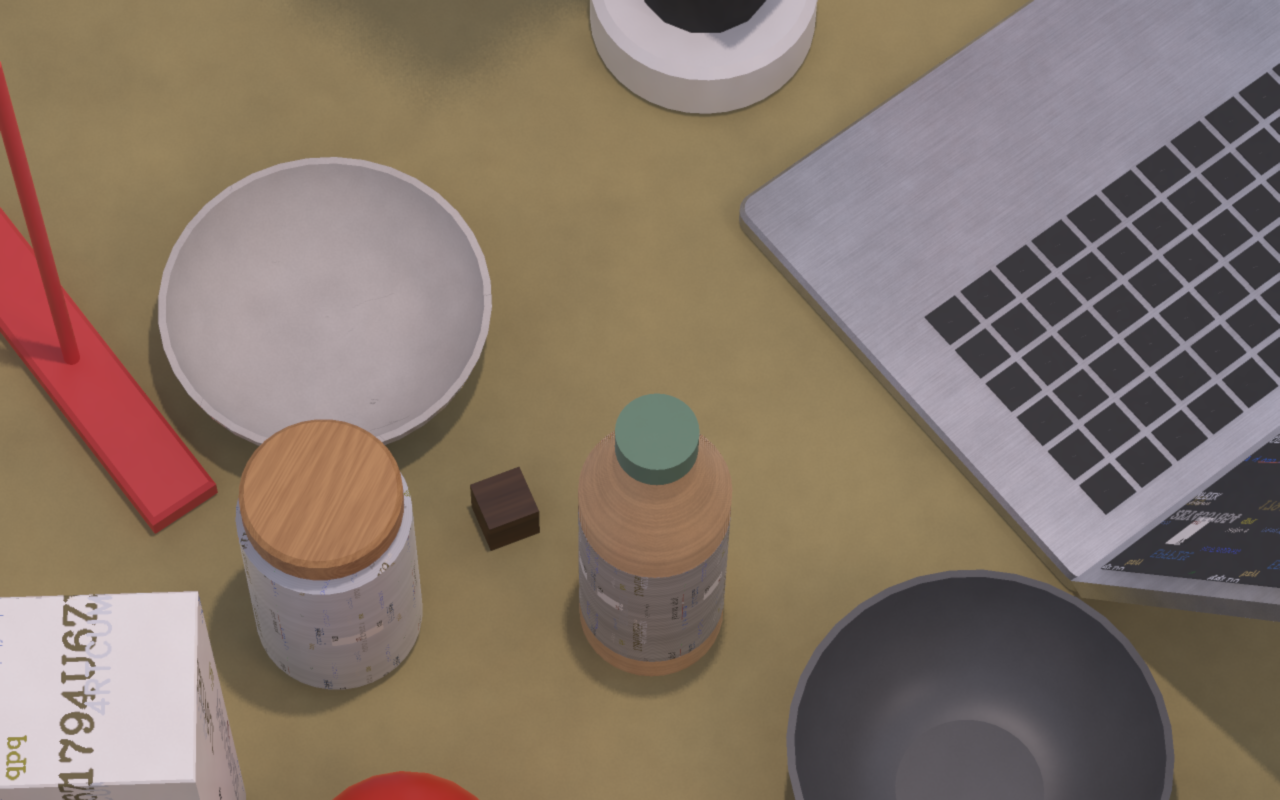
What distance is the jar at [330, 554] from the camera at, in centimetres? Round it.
Around 138 centimetres
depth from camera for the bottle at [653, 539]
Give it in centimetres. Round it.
Around 138 centimetres
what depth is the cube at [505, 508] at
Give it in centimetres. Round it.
Around 149 centimetres
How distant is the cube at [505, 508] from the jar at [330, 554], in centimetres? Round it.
Around 13 centimetres
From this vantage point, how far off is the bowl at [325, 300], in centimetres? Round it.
Around 155 centimetres
